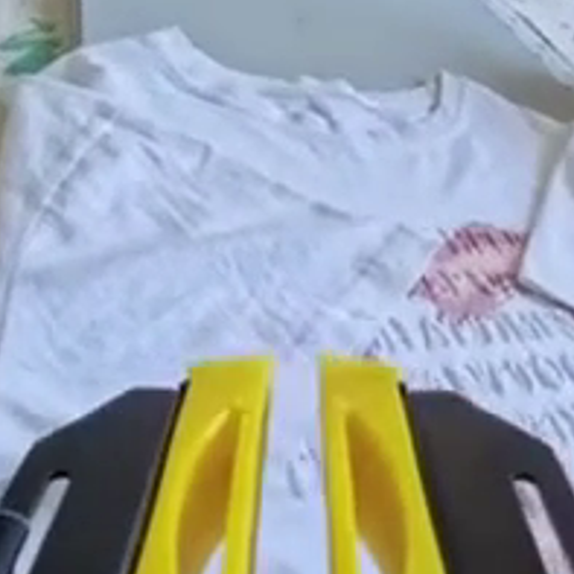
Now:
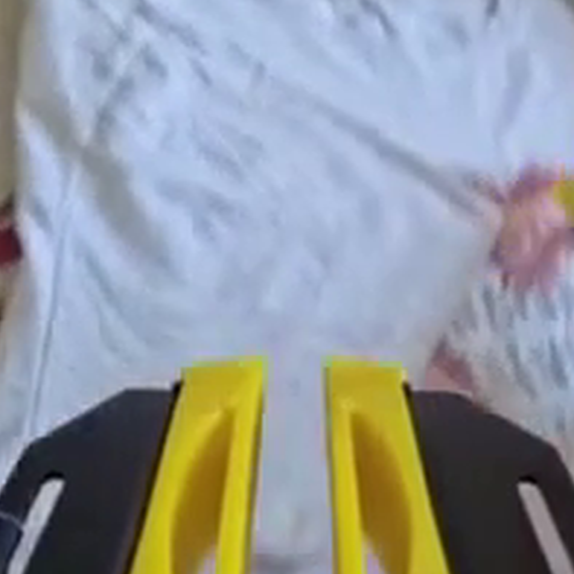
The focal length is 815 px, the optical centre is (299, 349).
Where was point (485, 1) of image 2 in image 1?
[428, 101]
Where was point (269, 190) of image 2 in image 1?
[211, 246]
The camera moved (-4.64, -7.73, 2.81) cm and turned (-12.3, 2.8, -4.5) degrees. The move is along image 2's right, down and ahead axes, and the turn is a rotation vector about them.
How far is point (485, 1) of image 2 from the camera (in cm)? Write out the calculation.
In image 1: (428, 101)
Lens distortion: too large to triangulate
Estimated depth: about 61.0 cm
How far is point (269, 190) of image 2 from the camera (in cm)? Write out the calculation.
In image 1: (211, 246)
Lens distortion: small
Without the rotation = (211, 246) rotated by (12.3, -2.8, 4.5) degrees = (181, 50)
Shift in y = 50 - 190 = -140 px
Pixels from centre = 50 - 349 = -299 px
Depth = (focal length * move down - pixels from centre * move ahead) / shift = (815 * (-7.73) - (-299) * 2.81) / (-140) = (-6299.95 - (-840.19)) / (-140) = -5459.76 / (-140) = 39.0 cm
